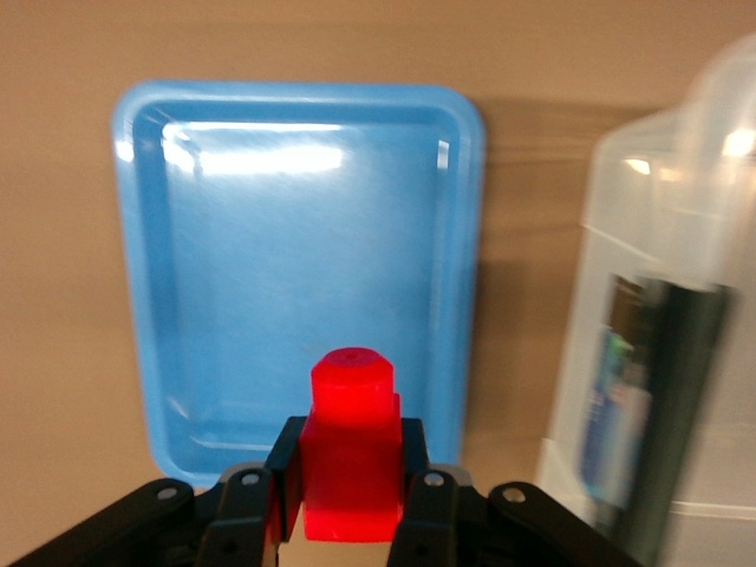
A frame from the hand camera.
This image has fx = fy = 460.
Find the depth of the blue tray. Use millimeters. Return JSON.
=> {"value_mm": 361}
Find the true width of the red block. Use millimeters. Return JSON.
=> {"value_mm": 31}
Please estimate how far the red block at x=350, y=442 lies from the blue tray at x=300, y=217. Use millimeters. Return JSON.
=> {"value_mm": 252}
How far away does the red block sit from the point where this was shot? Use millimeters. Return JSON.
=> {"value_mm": 138}
